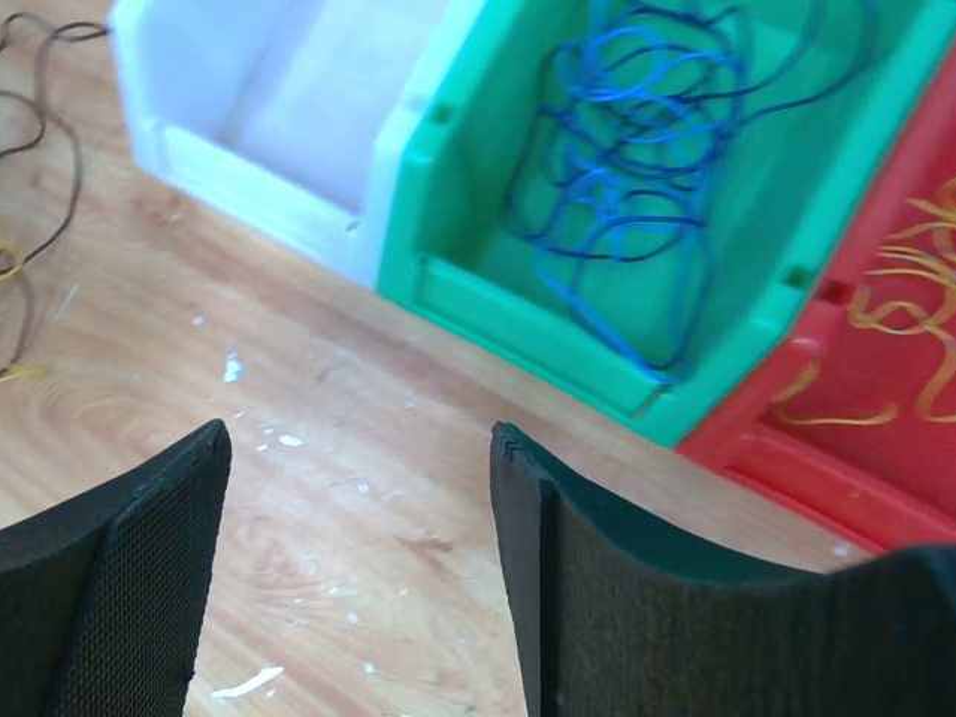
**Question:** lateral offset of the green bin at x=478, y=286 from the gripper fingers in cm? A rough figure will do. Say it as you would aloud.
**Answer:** right: four centimetres

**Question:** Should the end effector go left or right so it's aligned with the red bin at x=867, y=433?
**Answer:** right

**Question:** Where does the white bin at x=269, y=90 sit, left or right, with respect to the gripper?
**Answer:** left

